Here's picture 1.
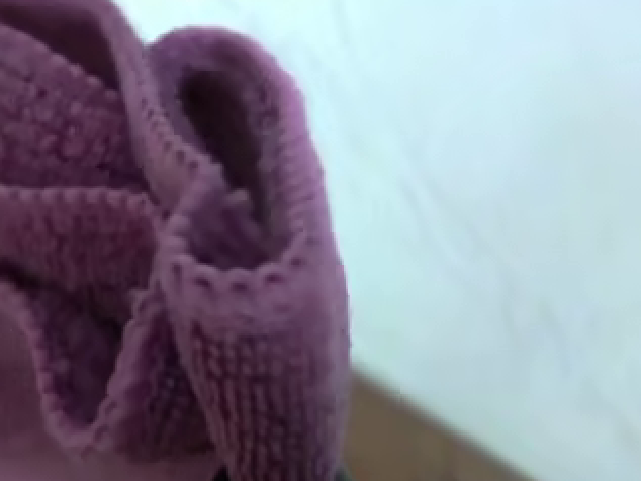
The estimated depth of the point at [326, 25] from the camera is 31.9 cm.
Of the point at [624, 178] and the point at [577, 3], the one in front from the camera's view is the point at [577, 3].
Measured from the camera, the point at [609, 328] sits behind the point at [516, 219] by 11.3 cm.
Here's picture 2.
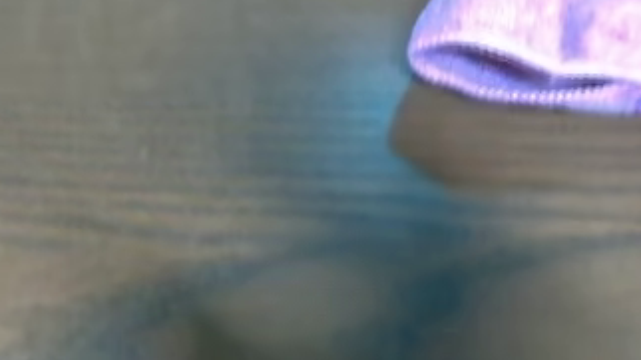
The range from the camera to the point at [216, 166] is 22.3 cm.
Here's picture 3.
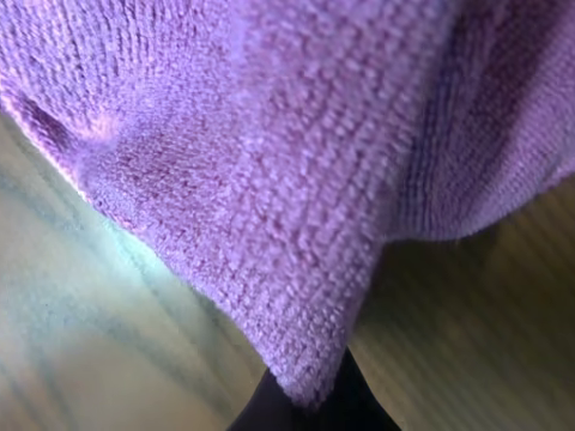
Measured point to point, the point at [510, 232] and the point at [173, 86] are 9.2 cm apart.
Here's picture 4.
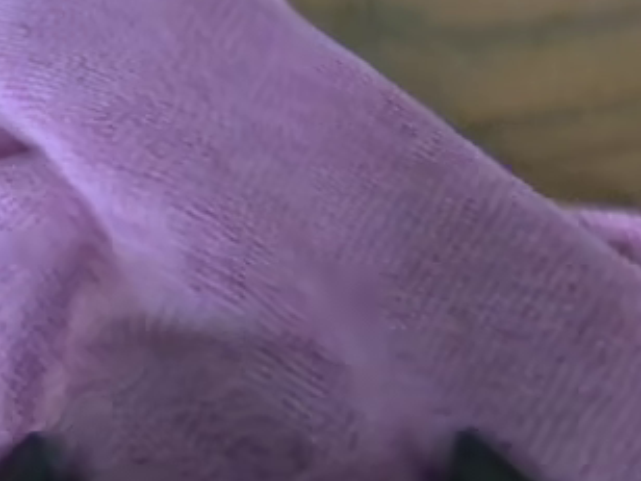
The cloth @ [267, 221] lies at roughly 9.9 cm from the camera.
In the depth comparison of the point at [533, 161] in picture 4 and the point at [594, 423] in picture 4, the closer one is the point at [594, 423] in picture 4.
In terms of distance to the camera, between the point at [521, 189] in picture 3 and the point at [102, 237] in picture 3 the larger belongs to the point at [102, 237] in picture 3.
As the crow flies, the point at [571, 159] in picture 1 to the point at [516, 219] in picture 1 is 6.1 cm.
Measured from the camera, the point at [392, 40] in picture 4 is 19.0 cm away.
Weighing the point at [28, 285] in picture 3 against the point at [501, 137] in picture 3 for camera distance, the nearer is the point at [501, 137] in picture 3.
